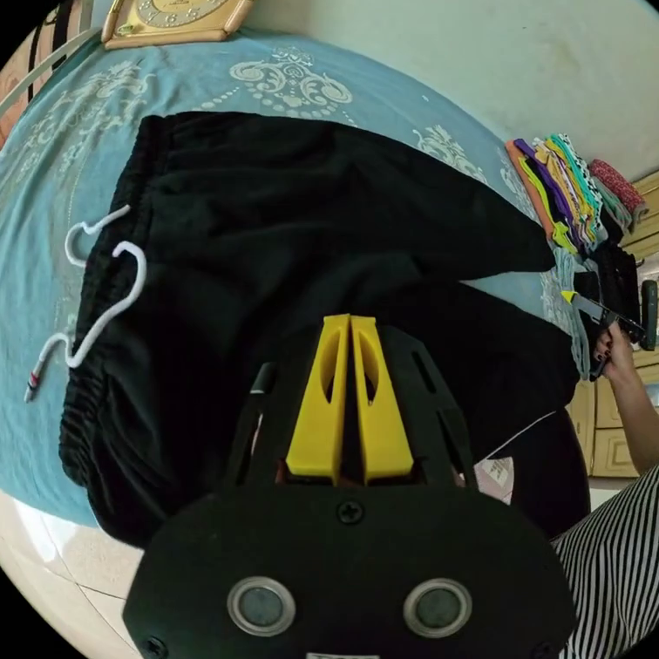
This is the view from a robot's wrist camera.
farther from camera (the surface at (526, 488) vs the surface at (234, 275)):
The surface at (526, 488)
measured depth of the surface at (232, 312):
0.191 metres
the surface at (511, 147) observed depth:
0.606 metres
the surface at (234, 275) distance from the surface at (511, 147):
1.077 metres
